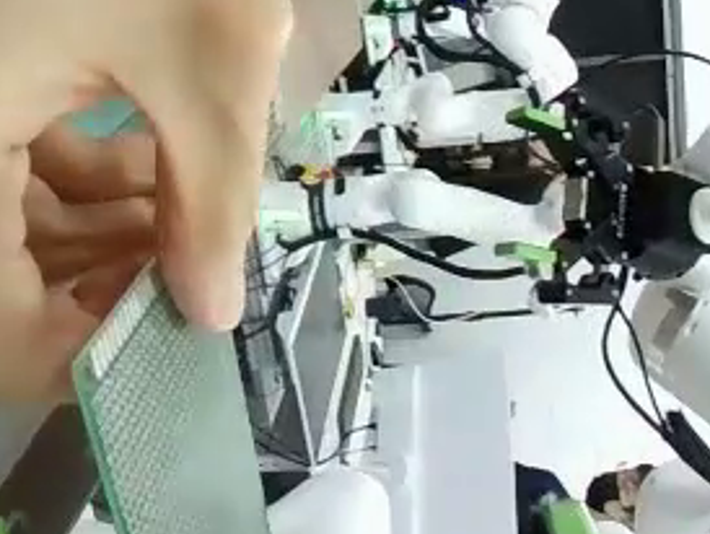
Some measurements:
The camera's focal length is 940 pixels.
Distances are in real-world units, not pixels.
how far apart the spot at pixel x=703, y=382 and the spot at pixel x=299, y=384
around 147cm

Pick the nearer of the spot at pixel x=703, y=382 and the spot at pixel x=330, y=436.
the spot at pixel x=703, y=382

Please tell me the depth of the spot at pixel x=654, y=180 as seen from the camera.
around 66cm

For this image, determine the depth of the spot at pixel x=532, y=361.
around 442cm

For this image, determine the depth of the spot at pixel x=630, y=213.
around 66cm

Work out how far the spot at pixel x=299, y=384 is from the camera's viewpoint.
around 213cm

